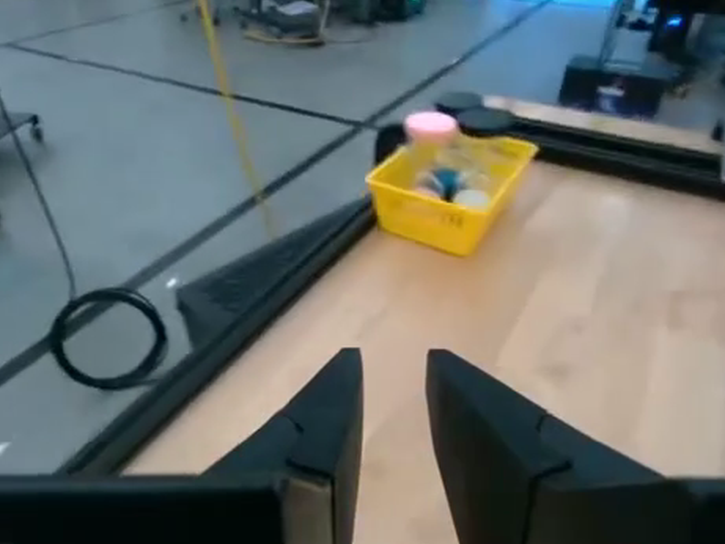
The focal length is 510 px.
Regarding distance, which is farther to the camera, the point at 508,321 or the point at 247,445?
the point at 508,321

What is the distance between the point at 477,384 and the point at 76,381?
4.983 feet

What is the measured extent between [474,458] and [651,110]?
9.797 ft

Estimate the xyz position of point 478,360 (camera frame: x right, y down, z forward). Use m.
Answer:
(0.082, 0.063, 0.364)

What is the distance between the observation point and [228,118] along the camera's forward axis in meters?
2.898

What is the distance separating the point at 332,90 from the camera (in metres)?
3.227

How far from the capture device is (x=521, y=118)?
66.5 centimetres

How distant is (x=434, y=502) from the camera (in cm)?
28.1

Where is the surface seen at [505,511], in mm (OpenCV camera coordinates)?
(19, 31, 67)

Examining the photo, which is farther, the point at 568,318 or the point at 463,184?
the point at 463,184

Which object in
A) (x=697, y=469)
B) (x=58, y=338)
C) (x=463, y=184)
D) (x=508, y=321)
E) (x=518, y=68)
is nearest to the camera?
(x=697, y=469)

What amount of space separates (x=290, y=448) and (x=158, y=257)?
6.393 feet

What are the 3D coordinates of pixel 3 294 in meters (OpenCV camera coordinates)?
(-1.239, 0.079, 1.696)

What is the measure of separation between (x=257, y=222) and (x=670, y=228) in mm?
1717

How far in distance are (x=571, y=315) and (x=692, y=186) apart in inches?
10.28

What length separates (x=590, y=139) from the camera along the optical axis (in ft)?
2.024

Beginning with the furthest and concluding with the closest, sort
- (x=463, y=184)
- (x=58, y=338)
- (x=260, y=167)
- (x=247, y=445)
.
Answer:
1. (x=260, y=167)
2. (x=58, y=338)
3. (x=463, y=184)
4. (x=247, y=445)

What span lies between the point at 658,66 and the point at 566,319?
123.40 inches

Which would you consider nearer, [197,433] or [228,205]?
[197,433]

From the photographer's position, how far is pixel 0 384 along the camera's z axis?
1402 millimetres

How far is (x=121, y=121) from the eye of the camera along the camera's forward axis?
286.3 cm

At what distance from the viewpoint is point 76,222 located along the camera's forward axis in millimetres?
2046

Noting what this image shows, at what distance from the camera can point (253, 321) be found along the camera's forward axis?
1.215ft
